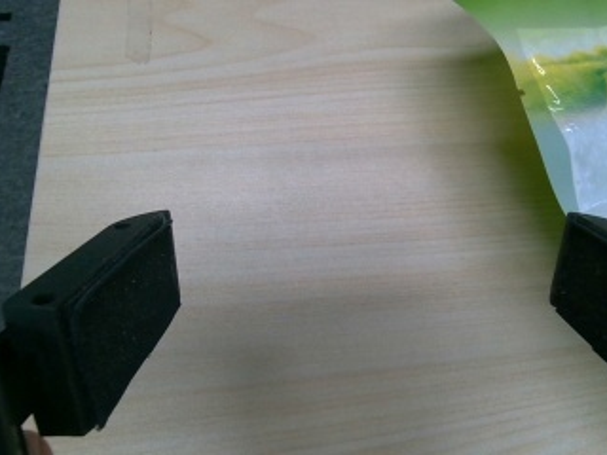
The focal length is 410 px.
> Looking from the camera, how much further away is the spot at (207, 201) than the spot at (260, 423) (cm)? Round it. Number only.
2
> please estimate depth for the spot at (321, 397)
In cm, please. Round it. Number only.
13
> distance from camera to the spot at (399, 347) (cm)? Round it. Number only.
13
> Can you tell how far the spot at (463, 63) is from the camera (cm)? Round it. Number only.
17
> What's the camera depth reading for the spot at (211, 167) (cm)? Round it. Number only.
15
